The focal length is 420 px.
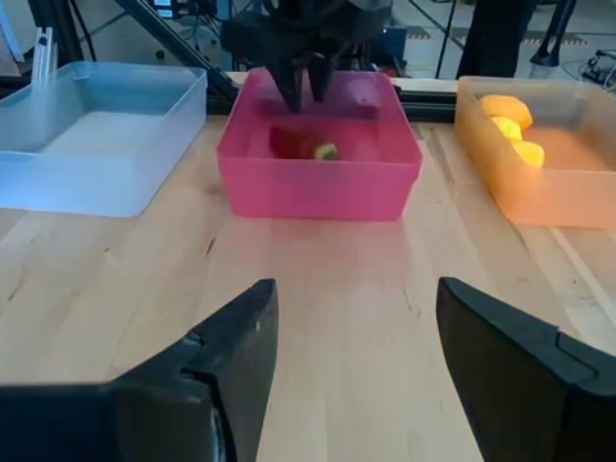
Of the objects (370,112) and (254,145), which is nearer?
(254,145)

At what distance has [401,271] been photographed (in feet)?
1.15

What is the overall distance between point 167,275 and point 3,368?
121 millimetres

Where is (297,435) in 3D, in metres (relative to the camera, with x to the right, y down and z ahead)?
(-0.006, 0.117, 0.239)

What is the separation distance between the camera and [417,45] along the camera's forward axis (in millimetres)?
3103

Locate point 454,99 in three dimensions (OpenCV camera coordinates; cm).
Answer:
(22.0, -19.7, 62.1)

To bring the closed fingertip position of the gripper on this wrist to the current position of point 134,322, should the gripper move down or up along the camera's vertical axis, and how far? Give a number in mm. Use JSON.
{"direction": "down", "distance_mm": 47}

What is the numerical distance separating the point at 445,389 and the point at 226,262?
0.20 meters

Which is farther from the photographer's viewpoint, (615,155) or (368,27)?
(615,155)

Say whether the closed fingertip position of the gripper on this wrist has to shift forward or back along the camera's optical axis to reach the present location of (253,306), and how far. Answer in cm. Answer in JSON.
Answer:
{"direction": "back", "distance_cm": 2.1}

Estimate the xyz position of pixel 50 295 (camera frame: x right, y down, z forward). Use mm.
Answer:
(-196, 49, 320)

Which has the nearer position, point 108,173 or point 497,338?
point 497,338

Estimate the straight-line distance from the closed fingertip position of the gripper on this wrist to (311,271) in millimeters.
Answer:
239

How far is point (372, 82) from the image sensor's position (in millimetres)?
557

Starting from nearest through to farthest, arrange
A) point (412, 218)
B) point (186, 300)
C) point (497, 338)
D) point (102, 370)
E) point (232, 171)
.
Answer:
point (497, 338)
point (102, 370)
point (186, 300)
point (232, 171)
point (412, 218)

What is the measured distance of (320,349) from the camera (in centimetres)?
28.7

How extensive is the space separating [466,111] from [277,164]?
0.30 metres

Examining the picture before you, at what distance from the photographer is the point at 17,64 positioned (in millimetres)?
2862

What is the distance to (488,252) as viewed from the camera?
373mm

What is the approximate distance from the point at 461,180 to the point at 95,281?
1.256 ft

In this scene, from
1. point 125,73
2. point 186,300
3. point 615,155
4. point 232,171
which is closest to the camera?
point 186,300

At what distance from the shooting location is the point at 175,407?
0.161 feet

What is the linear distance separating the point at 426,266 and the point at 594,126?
0.37 m

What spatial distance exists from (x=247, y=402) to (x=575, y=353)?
57 mm

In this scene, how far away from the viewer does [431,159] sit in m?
0.51

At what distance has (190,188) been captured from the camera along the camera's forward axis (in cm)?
44.3

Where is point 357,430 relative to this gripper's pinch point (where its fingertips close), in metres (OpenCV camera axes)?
(0.017, 0.098, 0.134)
